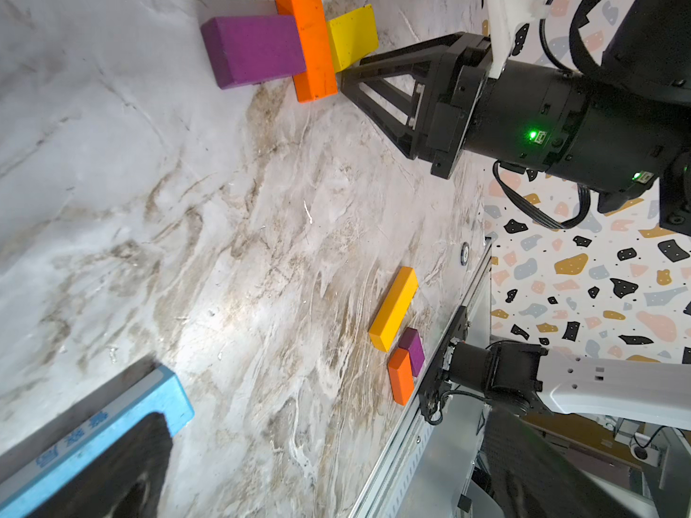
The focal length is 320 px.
1. What lateral offset do the fingertips have to make up to be aligned with the short purple block located at x=252, y=44 in meters? Leave out the unit. Count right as positive.
-0.040
2. What advance is still needed to bring the fingertips level with the long orange block located at x=400, y=363 in meters? Leave out the unit.
0.209
3. Depth of the short purple block located at x=252, y=44 from the viewer in meters? Leave out the unit.
0.171
4. Based on the wrist camera, what up or down move of the end effector aligns it with the short purple block located at x=252, y=44 in meters? Leave out the unit. Count up as positive.
+0.101
